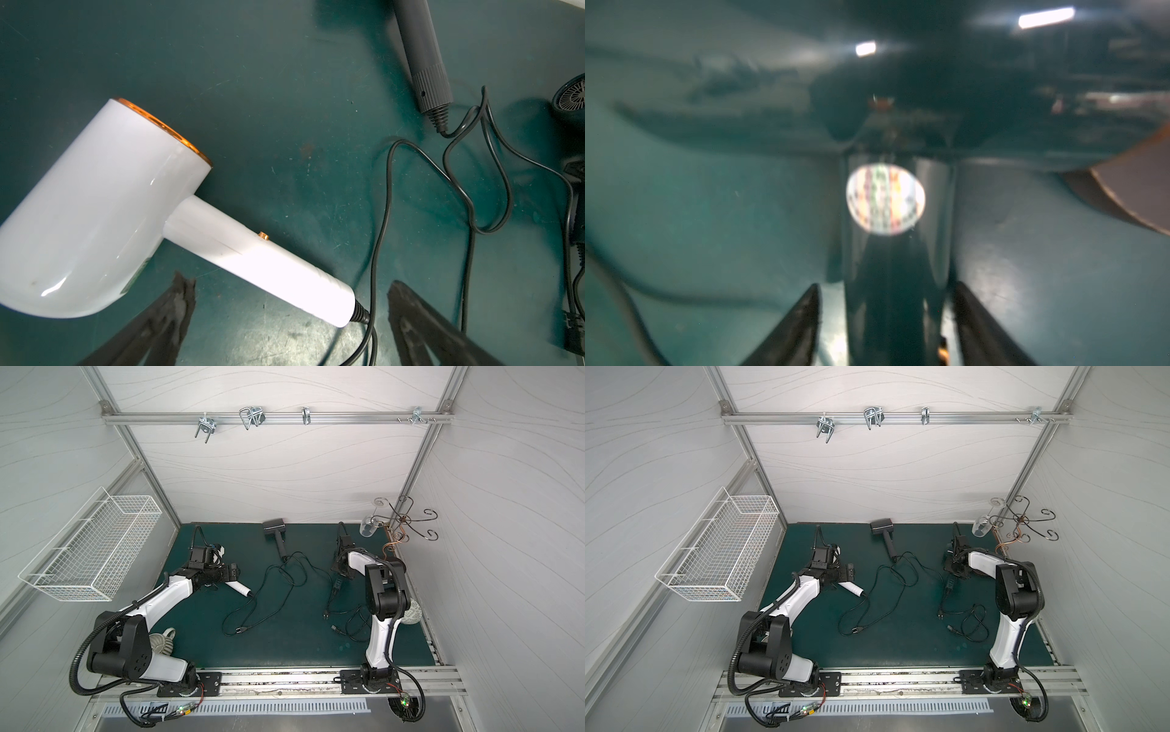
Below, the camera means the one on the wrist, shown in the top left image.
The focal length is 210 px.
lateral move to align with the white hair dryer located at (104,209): 9.8 cm to the left
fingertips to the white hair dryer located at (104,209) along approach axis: 2.8 cm
